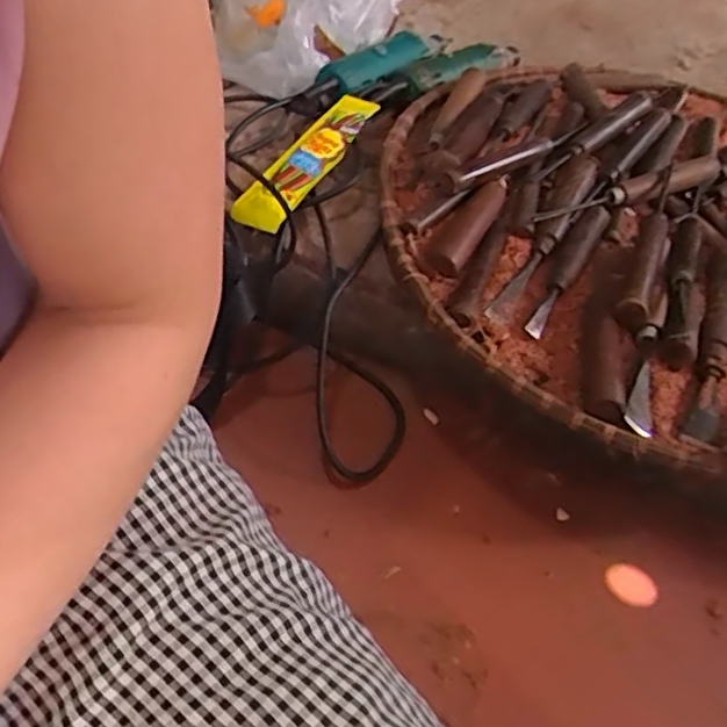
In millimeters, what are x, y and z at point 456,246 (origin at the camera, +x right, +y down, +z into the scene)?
(75, -93, 584)

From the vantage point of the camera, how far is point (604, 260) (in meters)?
0.620

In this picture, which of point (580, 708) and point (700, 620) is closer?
point (580, 708)

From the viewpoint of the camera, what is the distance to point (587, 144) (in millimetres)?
660

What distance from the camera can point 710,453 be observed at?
50.1 cm

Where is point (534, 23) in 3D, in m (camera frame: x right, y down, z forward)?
(0.232, -0.459, 0.990)

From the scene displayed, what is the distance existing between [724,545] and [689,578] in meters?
0.048

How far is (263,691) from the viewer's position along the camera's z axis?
0.303 meters

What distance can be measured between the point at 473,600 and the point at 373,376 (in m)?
0.210

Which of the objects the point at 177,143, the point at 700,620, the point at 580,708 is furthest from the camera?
the point at 700,620

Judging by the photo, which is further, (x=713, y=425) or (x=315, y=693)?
(x=713, y=425)

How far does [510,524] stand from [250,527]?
29.1 centimetres

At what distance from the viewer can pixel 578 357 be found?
0.540m

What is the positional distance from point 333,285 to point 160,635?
35.3 cm

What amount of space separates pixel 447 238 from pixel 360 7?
1.115 ft

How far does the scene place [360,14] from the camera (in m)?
0.778

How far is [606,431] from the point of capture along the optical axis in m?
0.502

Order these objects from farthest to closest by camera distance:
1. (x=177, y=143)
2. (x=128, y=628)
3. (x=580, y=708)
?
(x=580, y=708) → (x=128, y=628) → (x=177, y=143)

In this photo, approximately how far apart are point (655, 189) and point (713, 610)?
1.186 ft

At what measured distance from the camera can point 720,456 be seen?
502 millimetres

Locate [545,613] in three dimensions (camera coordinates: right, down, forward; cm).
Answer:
(13.5, 18.6, 54.5)

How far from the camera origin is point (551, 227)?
0.603 metres

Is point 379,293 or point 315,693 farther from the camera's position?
point 379,293
